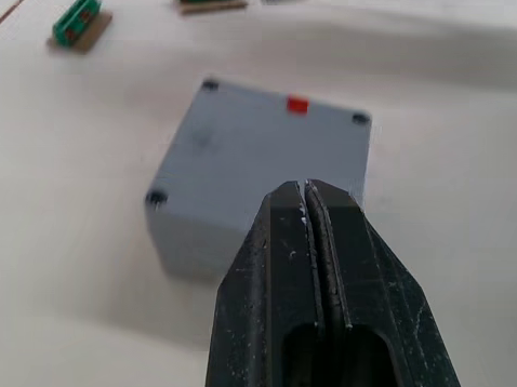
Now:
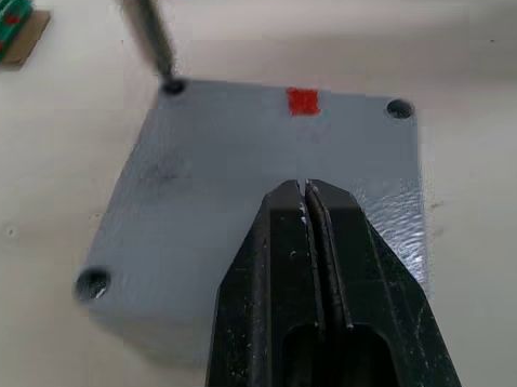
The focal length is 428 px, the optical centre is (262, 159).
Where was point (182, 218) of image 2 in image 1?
[210, 162]
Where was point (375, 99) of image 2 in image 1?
[346, 110]
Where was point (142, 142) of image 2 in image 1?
[188, 113]
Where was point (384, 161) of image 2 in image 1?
[344, 146]
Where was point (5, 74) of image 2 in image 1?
[74, 58]
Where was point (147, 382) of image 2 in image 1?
[163, 283]
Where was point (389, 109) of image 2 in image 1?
[354, 117]
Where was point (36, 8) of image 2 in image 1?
[101, 9]
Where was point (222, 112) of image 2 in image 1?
[243, 103]
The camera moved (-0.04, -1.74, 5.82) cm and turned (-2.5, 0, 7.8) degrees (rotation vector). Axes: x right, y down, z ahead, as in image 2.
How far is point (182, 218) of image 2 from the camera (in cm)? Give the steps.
Same point in image 1: (210, 162)
Lens distortion: small
With the camera's turn undone = (210, 162) rotated by (2.5, 0, -7.8) degrees = (210, 150)
Parallax in y = 150 - 218 = -68 px
Pixels from centre = 150 - 159 = -9 px
Depth = (focal length * move down - pixels from centre * move ahead) / parallax = (428 * (-1.74) - (-9) * 5.82) / (-68) = (-744.72 - (-52.38)) / (-68) = -692.34 / (-68) = 10.2 cm
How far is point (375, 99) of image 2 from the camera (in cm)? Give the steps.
Same point in image 1: (346, 110)
Lens distortion: small
With the camera's turn undone = (346, 110) rotated by (2.5, 0, -7.8) degrees = (338, 80)
Parallax in x = 338 - 375 = -37 px
Pixels from centre = 338 - 262 = 76 px
Depth = (focal length * move right - pixels from centre * move ahead) / parallax = (428 * (-0.04) - 76 * 5.82) / (-37) = (-17.12 - 442.32) / (-37) = -459.44 / (-37) = 12.4 cm
